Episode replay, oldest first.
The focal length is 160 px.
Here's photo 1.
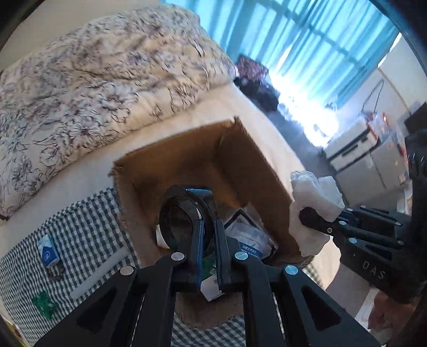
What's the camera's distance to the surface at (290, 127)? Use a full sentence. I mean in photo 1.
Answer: The distance from the camera to the surface at (290, 127) is 1474 mm.
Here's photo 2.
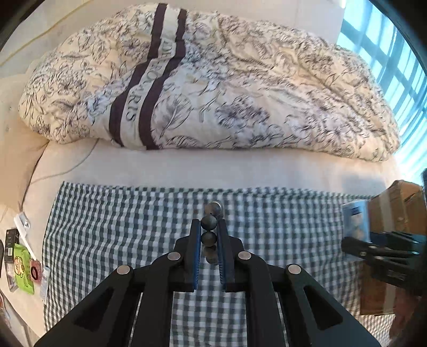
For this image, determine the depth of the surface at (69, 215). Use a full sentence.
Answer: The camera's distance to the surface at (69, 215) comes out to 277 mm.
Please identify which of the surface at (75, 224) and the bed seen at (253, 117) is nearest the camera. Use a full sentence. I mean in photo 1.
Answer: Comparing the surface at (75, 224) and the bed seen at (253, 117), the smaller distance from the camera belongs to the surface at (75, 224).
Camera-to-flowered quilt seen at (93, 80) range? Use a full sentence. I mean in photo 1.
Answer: The flowered quilt seen at (93, 80) appears at a camera distance of 326 mm.
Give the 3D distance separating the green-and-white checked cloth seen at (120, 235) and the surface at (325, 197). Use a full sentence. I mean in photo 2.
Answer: Going straight from the green-and-white checked cloth seen at (120, 235) to the surface at (325, 197) covers 430 mm.
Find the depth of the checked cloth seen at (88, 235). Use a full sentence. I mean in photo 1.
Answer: The photo places the checked cloth seen at (88, 235) at a depth of 283 mm.
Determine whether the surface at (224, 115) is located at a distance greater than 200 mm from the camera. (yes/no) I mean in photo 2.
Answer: yes
